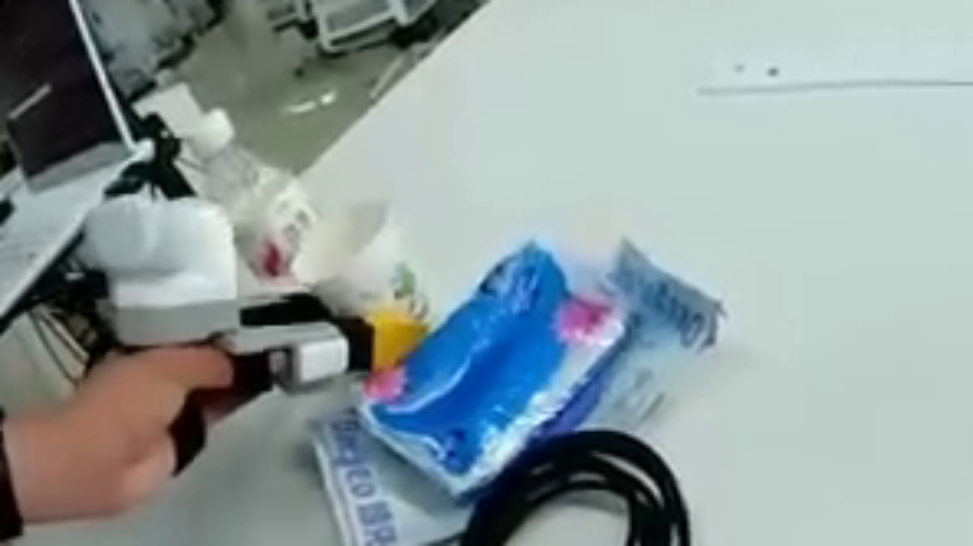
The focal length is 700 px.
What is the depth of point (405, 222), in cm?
57.2
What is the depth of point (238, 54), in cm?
503.0
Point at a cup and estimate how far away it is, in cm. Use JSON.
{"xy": [350, 261], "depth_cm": 39.4}
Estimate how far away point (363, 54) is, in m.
4.088
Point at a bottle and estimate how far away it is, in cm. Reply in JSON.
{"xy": [271, 208], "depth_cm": 42.7}
